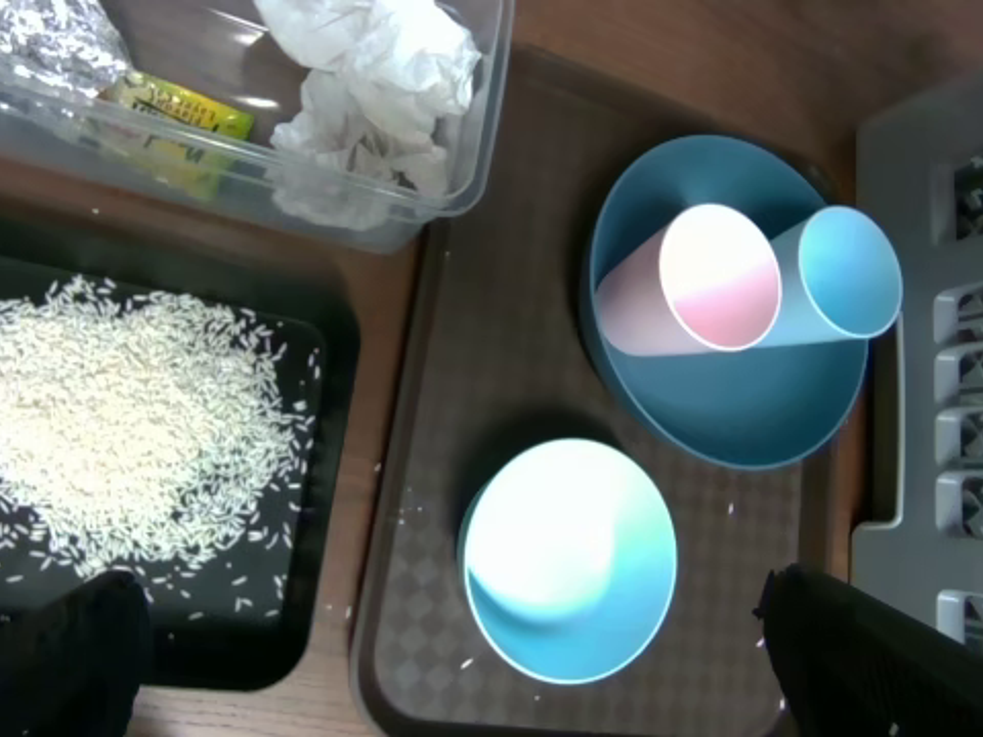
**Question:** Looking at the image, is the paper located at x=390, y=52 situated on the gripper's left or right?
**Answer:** left

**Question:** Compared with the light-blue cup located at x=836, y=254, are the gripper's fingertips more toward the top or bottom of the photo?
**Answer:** bottom

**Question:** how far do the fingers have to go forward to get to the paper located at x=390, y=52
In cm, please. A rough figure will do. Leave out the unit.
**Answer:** 29

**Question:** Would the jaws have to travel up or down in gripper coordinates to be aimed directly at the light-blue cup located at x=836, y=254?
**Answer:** down

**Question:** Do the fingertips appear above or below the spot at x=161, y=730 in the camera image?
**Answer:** above

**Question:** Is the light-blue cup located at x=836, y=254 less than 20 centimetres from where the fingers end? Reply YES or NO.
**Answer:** NO

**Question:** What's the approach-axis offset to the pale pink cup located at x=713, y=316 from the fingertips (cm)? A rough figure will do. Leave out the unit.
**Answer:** 27

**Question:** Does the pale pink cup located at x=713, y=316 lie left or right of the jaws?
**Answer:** right

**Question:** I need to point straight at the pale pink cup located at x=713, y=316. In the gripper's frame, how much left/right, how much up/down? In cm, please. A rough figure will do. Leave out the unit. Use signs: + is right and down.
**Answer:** [15, 6]

